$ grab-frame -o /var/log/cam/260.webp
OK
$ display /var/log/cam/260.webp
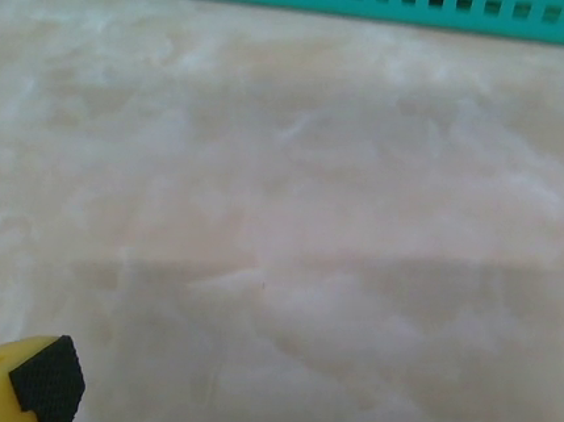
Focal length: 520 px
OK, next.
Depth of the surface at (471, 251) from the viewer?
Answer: approximately 156 mm
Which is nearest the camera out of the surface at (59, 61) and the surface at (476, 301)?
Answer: the surface at (476, 301)
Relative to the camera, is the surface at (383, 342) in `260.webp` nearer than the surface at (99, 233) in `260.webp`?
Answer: yep
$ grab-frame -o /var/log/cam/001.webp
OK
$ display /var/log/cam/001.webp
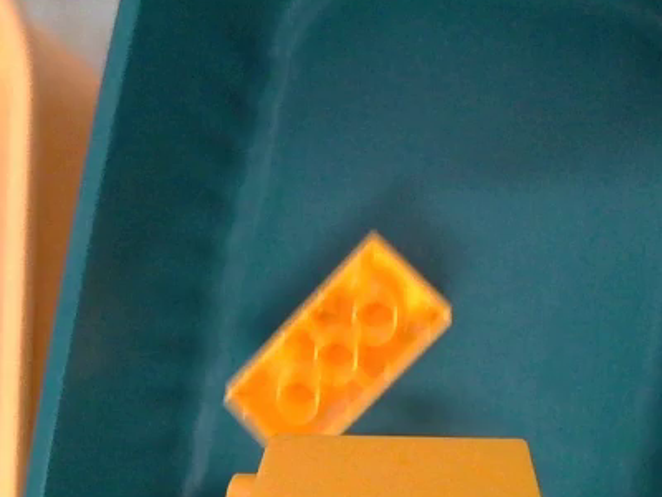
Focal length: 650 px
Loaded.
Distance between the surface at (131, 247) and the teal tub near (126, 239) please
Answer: approximately 3 mm
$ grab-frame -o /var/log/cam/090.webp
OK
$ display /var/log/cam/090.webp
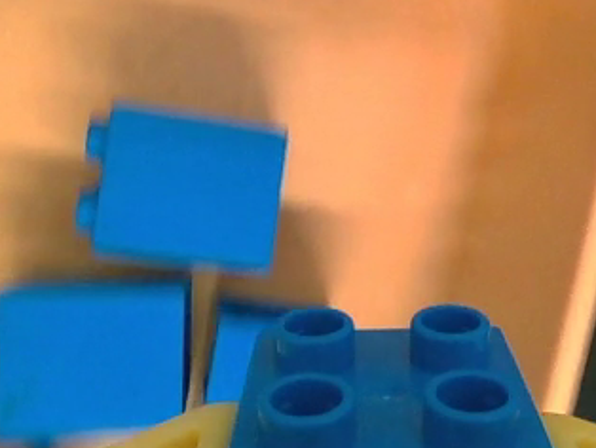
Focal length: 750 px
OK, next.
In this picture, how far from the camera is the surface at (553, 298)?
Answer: approximately 154 mm
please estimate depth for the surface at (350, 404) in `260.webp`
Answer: approximately 138 mm
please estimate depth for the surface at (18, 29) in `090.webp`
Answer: approximately 189 mm
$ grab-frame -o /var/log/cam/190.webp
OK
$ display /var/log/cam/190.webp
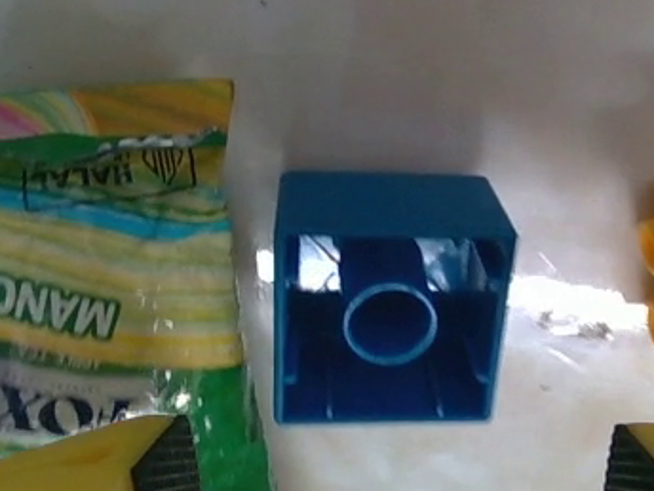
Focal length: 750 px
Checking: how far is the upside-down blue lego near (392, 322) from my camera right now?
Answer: approximately 109 mm
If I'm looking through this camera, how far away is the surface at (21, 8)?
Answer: approximately 105 mm
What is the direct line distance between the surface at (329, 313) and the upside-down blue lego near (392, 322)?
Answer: approximately 13 mm
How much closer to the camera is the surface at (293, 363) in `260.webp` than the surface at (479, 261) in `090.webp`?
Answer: 42 mm
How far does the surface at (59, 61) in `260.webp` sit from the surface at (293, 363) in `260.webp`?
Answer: approximately 169 mm
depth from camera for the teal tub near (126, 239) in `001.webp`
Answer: approximately 172 mm
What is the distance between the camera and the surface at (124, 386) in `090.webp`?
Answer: approximately 167 mm
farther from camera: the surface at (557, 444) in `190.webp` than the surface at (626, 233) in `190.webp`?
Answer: yep
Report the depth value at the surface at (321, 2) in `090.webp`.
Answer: approximately 197 mm
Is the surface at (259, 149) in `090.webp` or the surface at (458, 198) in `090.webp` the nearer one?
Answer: the surface at (259, 149) in `090.webp`
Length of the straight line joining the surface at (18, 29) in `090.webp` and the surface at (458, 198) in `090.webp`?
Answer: approximately 120 mm
